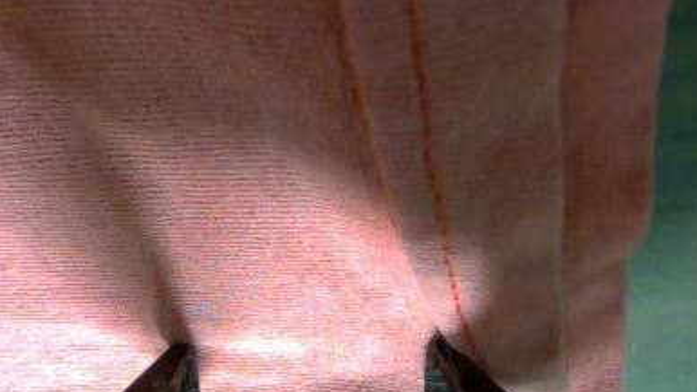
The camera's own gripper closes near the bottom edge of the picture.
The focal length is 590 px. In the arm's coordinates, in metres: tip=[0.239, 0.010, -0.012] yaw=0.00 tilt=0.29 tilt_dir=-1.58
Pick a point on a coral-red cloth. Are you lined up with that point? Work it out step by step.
Coral-red cloth: pixel (217, 98)
Going straight down, the gripper lands at: (309, 364)
Gap right in the picture ~ -0.010 m
Gap up in the picture ~ 0.052 m
Picture right, in the arm's axes = (cos(yaw), sin(yaw)) = (cos(0.00), sin(0.00)) = (1.000, 0.000)
Picture up, in the arm's axes = (-sin(yaw), cos(yaw)) = (0.000, 1.000)
Move = gap right * picture right + gap up * picture up = -0.010 * (1.000, 0.000) + 0.052 * (0.000, 1.000) = (-0.010, 0.052) m
Target = tip + move = (0.239, 0.010) + (-0.010, 0.052) = (0.229, 0.062) m
Distance to move = sqrt((-0.010)**2 + 0.052**2) = 0.053 m
Lined up (within 0.02 m)? 0.053 >= 0.02, so no
